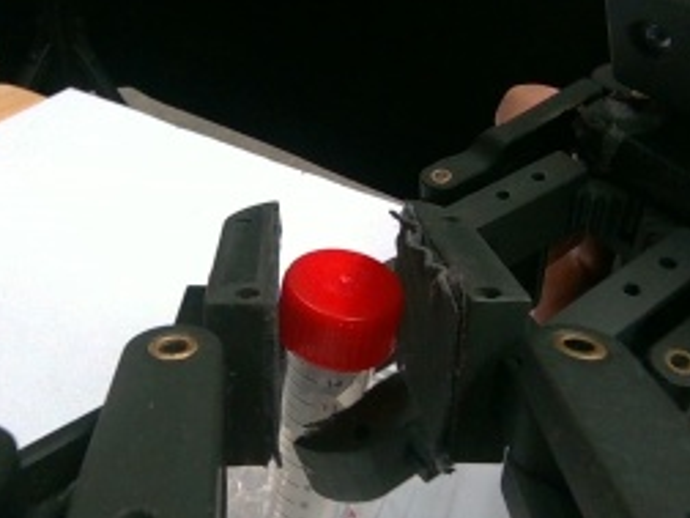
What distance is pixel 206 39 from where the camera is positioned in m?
1.152

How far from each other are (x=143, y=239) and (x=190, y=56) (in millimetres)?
921

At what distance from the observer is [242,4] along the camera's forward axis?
1068mm

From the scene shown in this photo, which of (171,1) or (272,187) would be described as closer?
(272,187)

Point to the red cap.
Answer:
[343,308]

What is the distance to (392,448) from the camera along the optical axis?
0.111 metres

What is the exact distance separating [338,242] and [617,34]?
0.297 metres

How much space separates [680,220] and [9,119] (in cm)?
51.3

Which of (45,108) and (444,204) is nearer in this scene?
(444,204)

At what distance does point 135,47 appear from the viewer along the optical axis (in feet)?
4.179

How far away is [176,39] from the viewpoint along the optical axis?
3.927 feet

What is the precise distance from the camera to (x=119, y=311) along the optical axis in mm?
343

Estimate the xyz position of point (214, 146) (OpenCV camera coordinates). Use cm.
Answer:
(-11.3, -9.7, 50.4)

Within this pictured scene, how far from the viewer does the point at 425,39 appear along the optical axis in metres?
0.937

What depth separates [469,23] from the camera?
89.2cm

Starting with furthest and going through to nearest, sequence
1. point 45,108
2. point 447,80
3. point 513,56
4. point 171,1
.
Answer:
point 171,1, point 447,80, point 513,56, point 45,108

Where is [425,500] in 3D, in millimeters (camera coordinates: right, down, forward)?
(37, 113, 290)
